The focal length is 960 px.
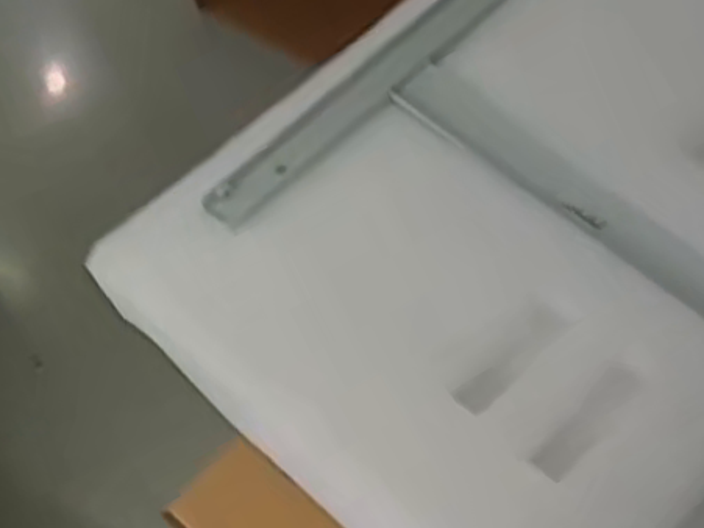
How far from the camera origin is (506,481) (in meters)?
0.750

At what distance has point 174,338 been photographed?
0.865 metres

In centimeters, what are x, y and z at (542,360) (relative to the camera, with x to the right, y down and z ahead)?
(17.3, 8.8, 85.0)

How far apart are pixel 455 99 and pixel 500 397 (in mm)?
315

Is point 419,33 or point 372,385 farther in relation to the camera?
point 419,33

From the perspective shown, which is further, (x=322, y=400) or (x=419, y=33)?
(x=419, y=33)

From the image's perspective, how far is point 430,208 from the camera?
3.056 feet

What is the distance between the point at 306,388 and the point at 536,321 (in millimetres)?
215

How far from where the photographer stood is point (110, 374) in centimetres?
189.1

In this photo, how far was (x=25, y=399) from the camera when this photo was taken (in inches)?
74.40

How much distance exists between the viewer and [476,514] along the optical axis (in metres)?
0.753

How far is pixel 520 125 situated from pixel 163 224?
0.353m

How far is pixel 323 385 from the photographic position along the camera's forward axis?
82.0 centimetres

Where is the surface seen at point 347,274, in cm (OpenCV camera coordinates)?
(-0.1, 1.3, 91.1)

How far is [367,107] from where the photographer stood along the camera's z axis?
98.1 cm

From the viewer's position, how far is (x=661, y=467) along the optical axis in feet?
2.641

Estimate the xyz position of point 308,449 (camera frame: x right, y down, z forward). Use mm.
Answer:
(-35, 159, 809)

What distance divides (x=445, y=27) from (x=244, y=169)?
10.04 inches

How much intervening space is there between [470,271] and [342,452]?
208 millimetres

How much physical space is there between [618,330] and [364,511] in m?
0.274
